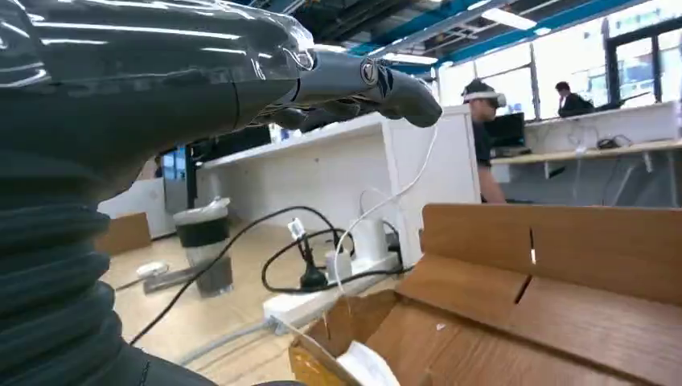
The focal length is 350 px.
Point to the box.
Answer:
(531, 282)

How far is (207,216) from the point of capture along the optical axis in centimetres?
55.2

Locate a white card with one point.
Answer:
(367, 363)
